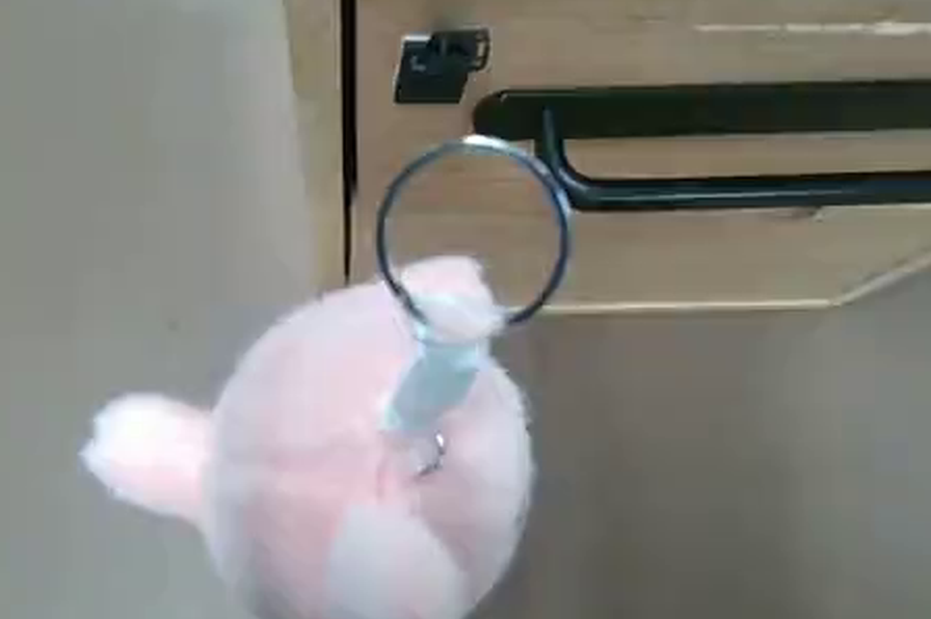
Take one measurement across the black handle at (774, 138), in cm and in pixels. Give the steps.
Physical span ≈ 3.9 cm
Endpoints: (773, 86), (776, 206)
Span in the image = √((776 − 773)² + (206 − 86)²) = 120 px
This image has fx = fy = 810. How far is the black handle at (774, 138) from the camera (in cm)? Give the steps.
Distance from the camera = focal length × physical span / span in the image = 810 × 3.9 / 120 = 26.3 cm
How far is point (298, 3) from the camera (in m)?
0.198
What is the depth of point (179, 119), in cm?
51.2
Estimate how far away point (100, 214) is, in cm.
49.9
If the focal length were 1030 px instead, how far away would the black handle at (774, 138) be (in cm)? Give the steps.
Distance from the camera = focal length × physical span / span in the image = 1030 × 3.9 / 120 = 33.5 cm
